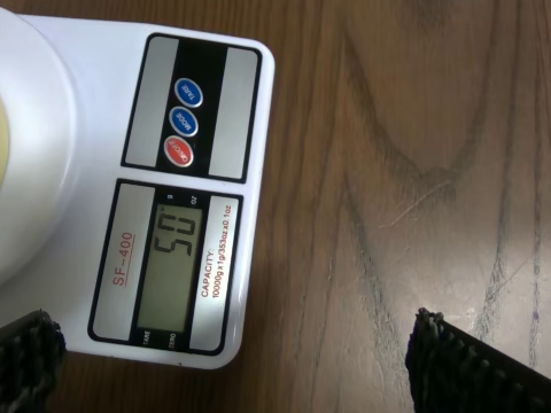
To grasp the display located at (175, 235), the gripper must open about 20 mm.
Along its longest axis, the display located at (175, 235) measures 51 mm.
A string stretched from the white scale located at (109, 244) to the display located at (175, 235) would measure 28 mm.
